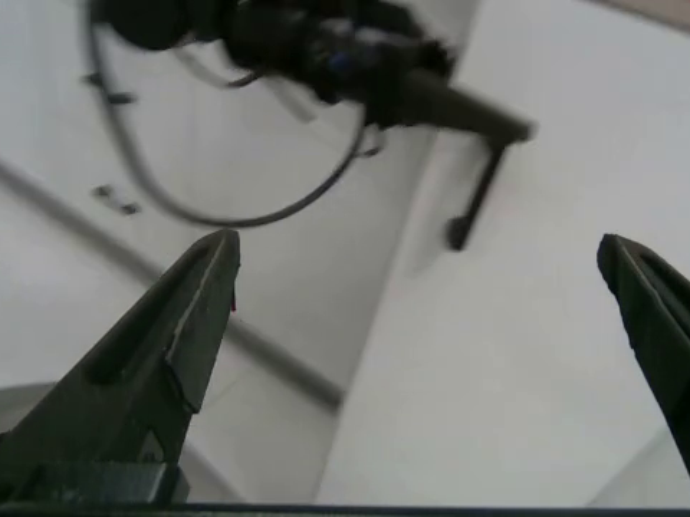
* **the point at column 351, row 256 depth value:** 73cm
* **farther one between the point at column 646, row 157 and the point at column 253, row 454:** the point at column 253, row 454
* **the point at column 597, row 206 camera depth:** 48cm
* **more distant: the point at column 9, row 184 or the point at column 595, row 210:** the point at column 9, row 184
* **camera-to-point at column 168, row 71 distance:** 78cm
